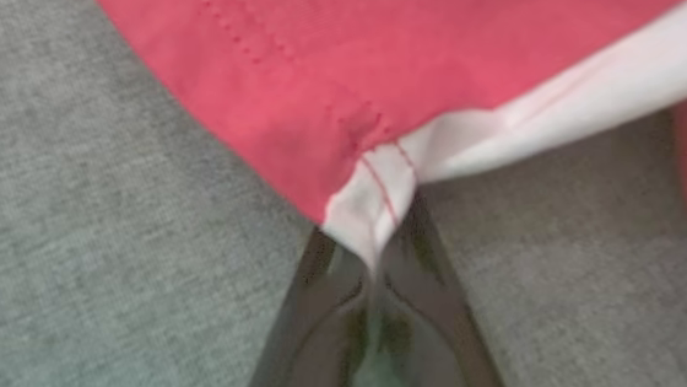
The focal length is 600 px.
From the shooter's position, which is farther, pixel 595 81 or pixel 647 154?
pixel 647 154

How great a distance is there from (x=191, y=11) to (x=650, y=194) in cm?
8.5

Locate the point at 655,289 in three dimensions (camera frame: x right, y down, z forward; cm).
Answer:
(5.5, 1.7, 10.3)

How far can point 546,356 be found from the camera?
0.321 feet

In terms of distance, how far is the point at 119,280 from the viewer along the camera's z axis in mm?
95

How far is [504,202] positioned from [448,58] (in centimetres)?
3.0

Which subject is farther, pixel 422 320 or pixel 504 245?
pixel 504 245

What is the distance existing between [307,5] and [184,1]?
18 mm

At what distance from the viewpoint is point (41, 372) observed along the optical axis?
91 millimetres

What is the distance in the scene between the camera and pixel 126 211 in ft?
0.320

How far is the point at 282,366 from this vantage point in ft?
0.232

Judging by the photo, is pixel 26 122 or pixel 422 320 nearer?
pixel 422 320

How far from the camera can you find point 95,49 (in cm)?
10.5

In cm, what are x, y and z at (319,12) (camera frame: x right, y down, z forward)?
(-0.4, -2.7, 9.0)

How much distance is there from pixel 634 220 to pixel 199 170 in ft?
0.252

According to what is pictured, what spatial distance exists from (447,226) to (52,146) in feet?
0.219

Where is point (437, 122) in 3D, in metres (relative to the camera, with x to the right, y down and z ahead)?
(0.014, -0.010, 0.086)

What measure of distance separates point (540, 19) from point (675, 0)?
1.8cm

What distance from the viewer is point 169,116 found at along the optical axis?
10.2 cm

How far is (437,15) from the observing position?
8.8 centimetres

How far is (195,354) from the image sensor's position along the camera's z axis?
93 millimetres
